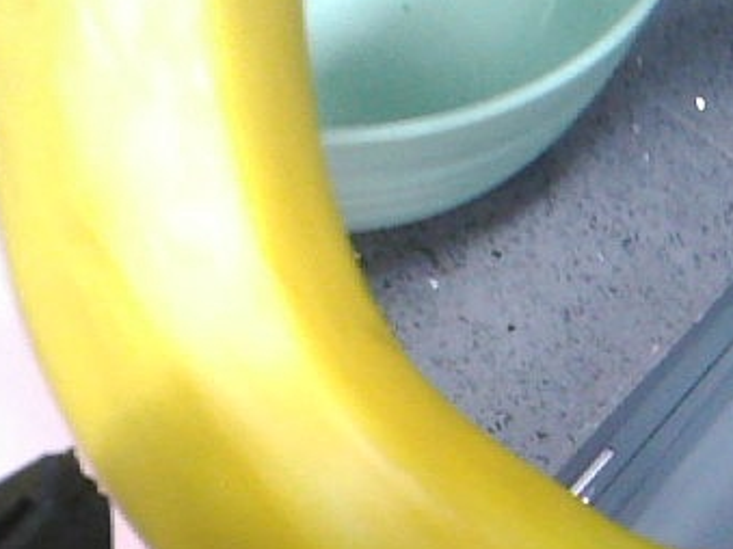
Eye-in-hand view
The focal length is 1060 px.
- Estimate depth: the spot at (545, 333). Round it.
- 31 centimetres.
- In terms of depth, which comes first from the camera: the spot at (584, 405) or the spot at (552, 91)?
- The spot at (552, 91).
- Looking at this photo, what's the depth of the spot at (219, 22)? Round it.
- 11 centimetres.
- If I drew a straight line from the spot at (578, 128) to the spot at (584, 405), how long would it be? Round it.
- 10 centimetres.
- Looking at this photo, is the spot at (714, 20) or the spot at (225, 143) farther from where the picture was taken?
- The spot at (714, 20).
